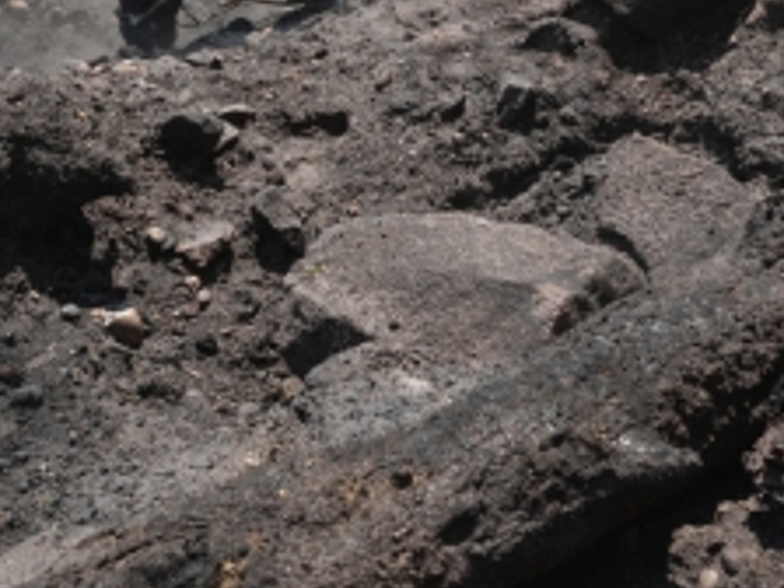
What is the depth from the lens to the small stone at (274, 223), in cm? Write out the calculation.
Edge pixels: (268, 188), (286, 267)
Actual size across the view ≈ 23.2 cm
Size in the image = sqrt((286 - 268)^2 + (267 - 188)^2) = 81 px
Focal length ≈ 1970 px
Distance = focal length * actual size / size in the image = 1970 * 23.2 / 81 = 564.2 cm
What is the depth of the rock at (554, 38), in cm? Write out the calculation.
Edge pixels: (523, 31), (589, 41)
Actual size across the view ≈ 21.3 cm
Size in the image = sqrt((589 - 523)^2 + (41 - 31)^2) = 67 px
Distance = focal length * actual size / size in the image = 1970 * 21.3 / 67 = 626.3 cm
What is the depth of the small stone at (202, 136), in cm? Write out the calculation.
Edge pixels: (155, 140), (238, 140)
Actual size across the view ≈ 25.1 cm
Size in the image = 238 - 155 = 83 px
Distance = focal length * actual size / size in the image = 1970 * 25.1 / 83 = 595.7 cm
